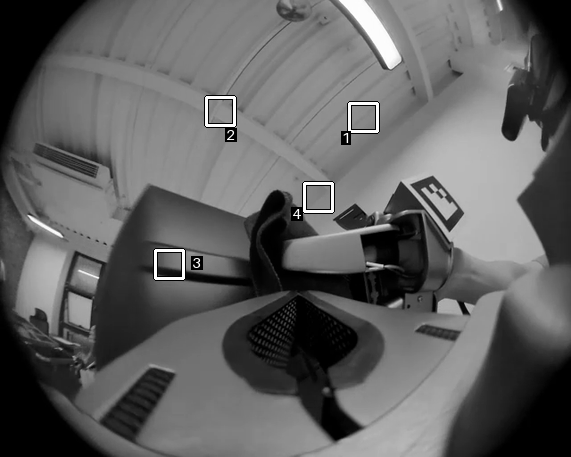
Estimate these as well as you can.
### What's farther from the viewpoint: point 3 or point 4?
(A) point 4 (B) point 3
(A) point 4

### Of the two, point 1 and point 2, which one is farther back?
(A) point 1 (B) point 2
(A) point 1

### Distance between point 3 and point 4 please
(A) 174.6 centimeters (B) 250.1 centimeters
(A) 174.6 centimeters

